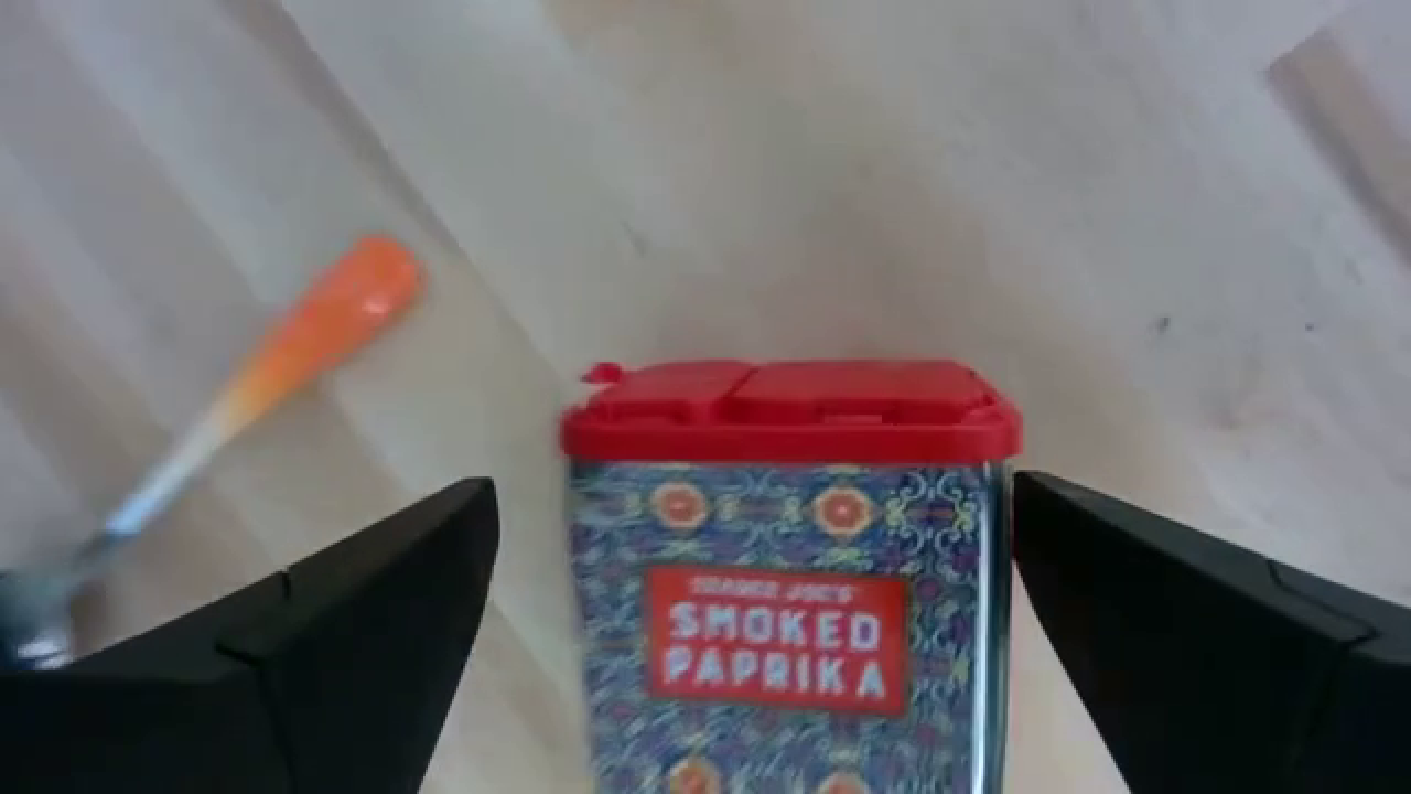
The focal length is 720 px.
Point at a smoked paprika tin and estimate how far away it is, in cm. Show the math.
Location: (790, 486)
Edge pixels: (576, 577), (1008, 577)
Span in the image = 1008 - 576 = 432 px
Real span: about 5.8 cm
Depth = focal length * real span / span in the image = 720 * 5.8 / 432 = 9.7 cm
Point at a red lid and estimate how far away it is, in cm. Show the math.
Location: (805, 411)
Edge pixels: (569, 412), (1017, 412)
Span in the image = 1017 - 569 = 448 px
Real span: about 6.0 cm
Depth = focal length * real span / span in the image = 720 * 6.0 / 448 = 9.6 cm
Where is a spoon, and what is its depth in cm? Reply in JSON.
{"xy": [364, 290], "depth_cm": 15.0}
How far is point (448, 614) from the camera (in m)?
0.089
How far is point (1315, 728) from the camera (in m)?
0.060
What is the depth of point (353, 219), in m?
0.149
